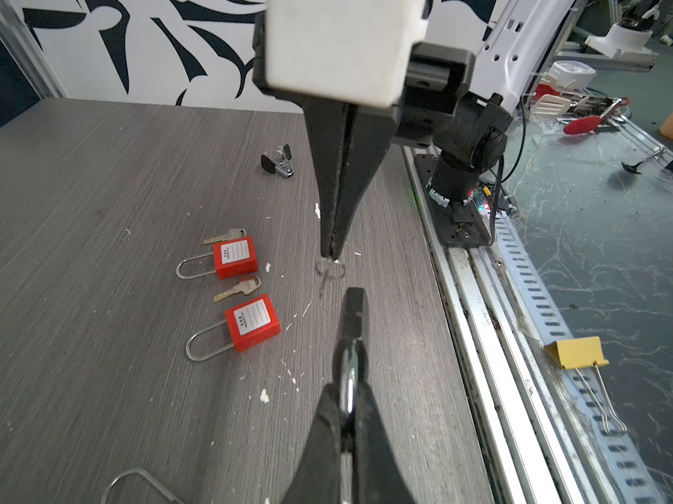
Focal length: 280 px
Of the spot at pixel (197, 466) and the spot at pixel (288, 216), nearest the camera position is the spot at pixel (197, 466).
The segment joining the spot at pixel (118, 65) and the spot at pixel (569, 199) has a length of 89.8 cm.
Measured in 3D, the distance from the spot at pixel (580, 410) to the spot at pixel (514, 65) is 33.1 cm.
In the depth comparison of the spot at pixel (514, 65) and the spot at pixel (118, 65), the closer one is the spot at pixel (514, 65).
